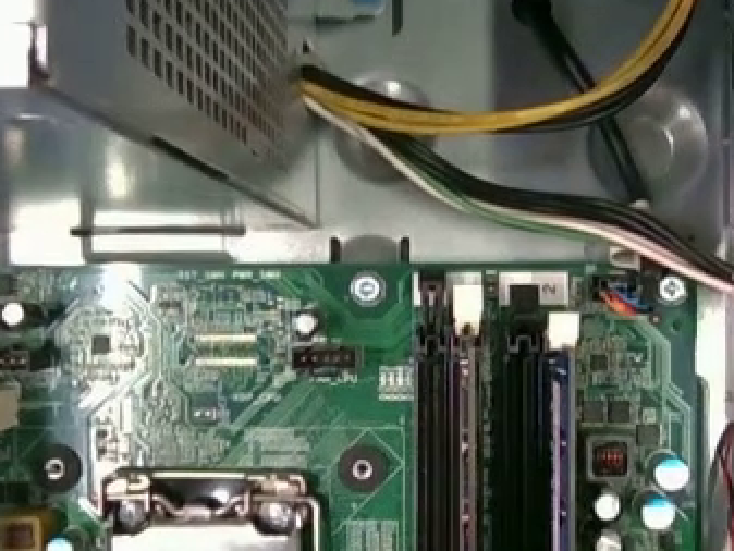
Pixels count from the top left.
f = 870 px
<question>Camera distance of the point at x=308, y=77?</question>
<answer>19.7 centimetres.</answer>
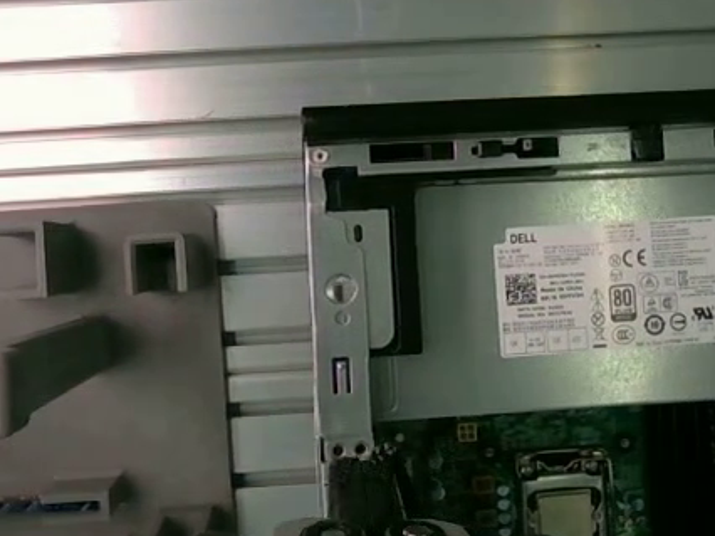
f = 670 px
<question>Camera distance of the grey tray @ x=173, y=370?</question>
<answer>36.6 centimetres.</answer>
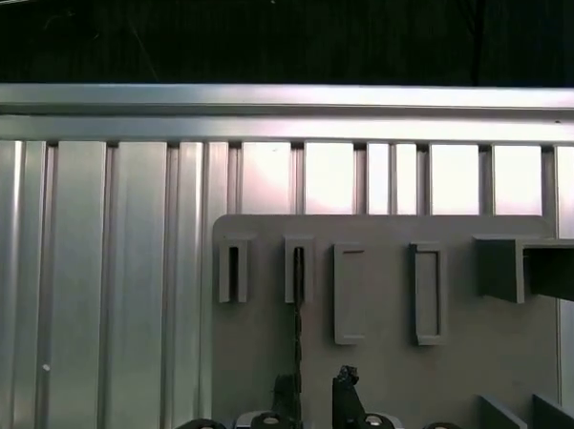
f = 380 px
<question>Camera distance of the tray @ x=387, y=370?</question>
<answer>22.7 centimetres.</answer>
